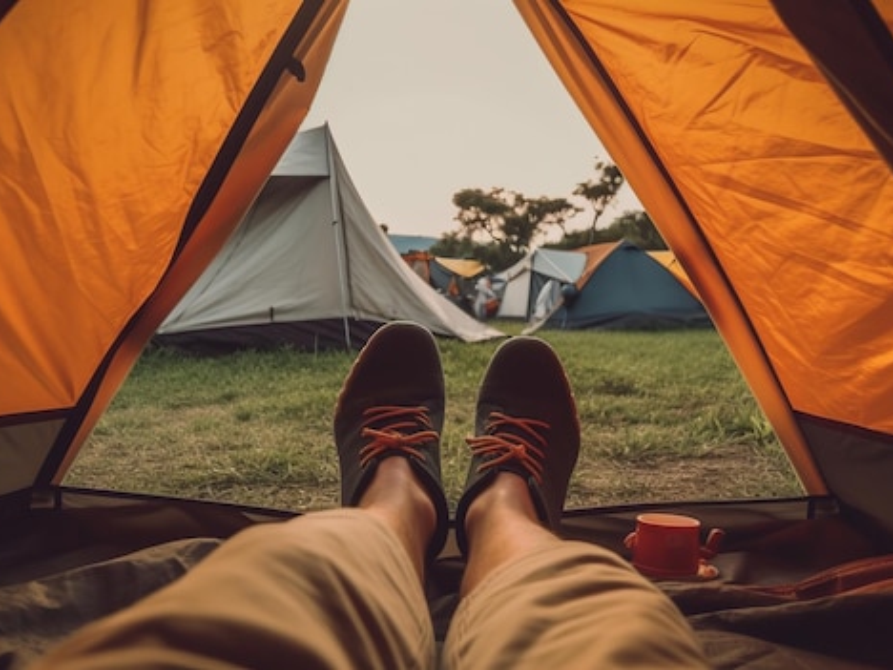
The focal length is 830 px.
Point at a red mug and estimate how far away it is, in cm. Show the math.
Pixel: (672, 546)
Opposite edges: (624, 539), (714, 554)
Apparent size = √((714 − 624)² + (554 − 539)²) = 91 px
True size ≈ 9.6 cm
Depth = focal length × true size ÷ apparent size = 830 × 9.6 ÷ 91 = 87.6 cm
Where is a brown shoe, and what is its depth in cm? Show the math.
Pixel: (394, 415)
Opposite edges: (390, 323), (428, 558)
Apparent size = √((428 − 390)² + (558 − 323)²) = 238 px
True size ≈ 30.9 cm
Depth = focal length × true size ÷ apparent size = 830 × 30.9 ÷ 238 = 107.8 cm
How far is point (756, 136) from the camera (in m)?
0.847
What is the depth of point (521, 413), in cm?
106.8
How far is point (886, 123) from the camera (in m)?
0.525
